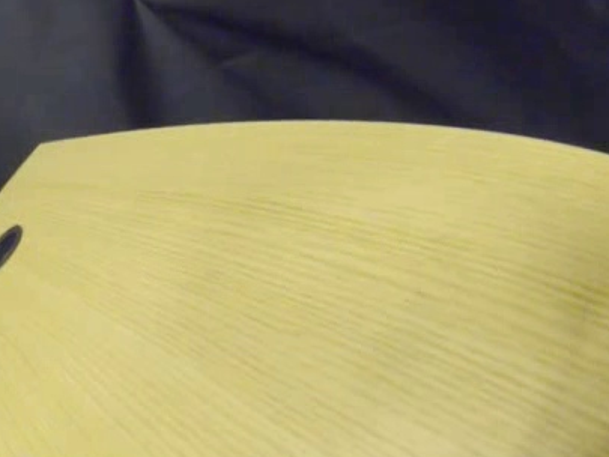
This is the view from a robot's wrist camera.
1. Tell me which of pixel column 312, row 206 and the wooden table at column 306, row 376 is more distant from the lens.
Pixel column 312, row 206.
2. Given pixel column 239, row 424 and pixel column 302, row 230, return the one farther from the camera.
Pixel column 302, row 230.
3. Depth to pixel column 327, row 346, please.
~0.16 meters.
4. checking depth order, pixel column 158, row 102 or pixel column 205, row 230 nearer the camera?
Pixel column 205, row 230.
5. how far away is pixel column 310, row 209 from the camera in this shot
~0.21 meters.
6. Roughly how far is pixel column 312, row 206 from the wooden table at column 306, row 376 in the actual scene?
~0.09 meters.
